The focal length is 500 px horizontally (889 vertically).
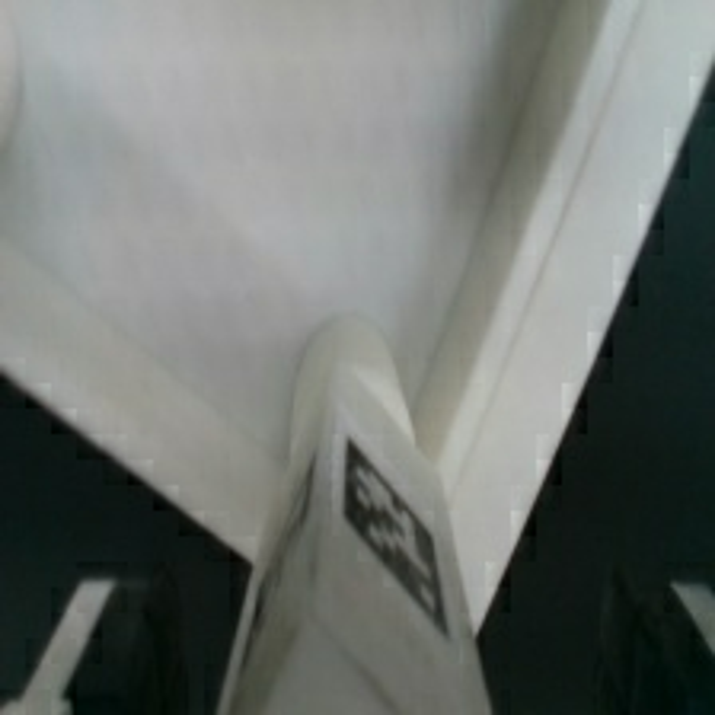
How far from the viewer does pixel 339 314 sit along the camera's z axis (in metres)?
0.151

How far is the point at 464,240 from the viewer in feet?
0.496

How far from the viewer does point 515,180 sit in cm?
13.9

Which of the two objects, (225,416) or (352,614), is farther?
(225,416)

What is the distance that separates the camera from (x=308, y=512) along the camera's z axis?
0.253 feet

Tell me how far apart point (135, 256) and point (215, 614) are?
70 mm

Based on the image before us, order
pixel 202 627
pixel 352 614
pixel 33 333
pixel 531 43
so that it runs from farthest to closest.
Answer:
1. pixel 202 627
2. pixel 531 43
3. pixel 33 333
4. pixel 352 614

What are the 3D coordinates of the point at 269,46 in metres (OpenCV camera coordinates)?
(-0.025, -0.046, 0.135)

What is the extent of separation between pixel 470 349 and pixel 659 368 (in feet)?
0.253

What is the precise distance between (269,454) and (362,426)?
0.200ft

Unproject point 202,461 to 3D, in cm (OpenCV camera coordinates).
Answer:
(-4.2, 1.6, 13.3)

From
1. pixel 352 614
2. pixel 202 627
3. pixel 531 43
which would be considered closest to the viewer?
pixel 352 614

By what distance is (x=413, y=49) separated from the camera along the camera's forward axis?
0.140 meters

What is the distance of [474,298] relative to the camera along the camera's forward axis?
142 mm

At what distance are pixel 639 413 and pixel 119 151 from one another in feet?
0.549

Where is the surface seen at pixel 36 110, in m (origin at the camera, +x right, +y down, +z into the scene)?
(-0.085, -0.035, 0.131)

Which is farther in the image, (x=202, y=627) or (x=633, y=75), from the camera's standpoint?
(x=202, y=627)

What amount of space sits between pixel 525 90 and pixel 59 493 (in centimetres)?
15.3

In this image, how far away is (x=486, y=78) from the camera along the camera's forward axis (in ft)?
0.470

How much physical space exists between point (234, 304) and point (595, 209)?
9.8 centimetres

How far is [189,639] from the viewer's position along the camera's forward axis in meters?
0.167

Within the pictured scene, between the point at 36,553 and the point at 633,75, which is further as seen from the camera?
the point at 36,553

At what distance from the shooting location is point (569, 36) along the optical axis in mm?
132
